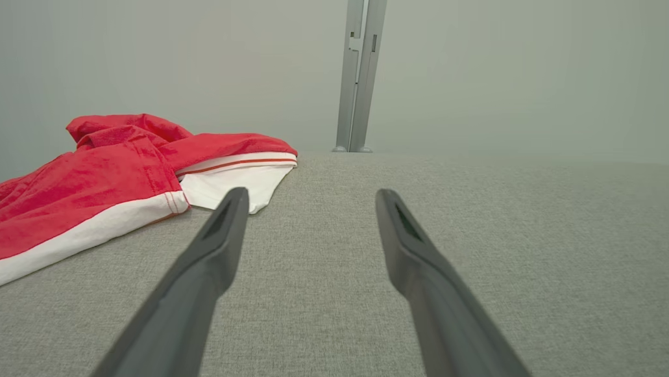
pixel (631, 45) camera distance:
74 cm.
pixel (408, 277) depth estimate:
8 cm.
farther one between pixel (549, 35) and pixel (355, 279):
Pixel (549, 35).
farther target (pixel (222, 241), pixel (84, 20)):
Pixel (84, 20).
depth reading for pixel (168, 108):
71 cm.
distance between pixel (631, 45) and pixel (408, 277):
98 cm.
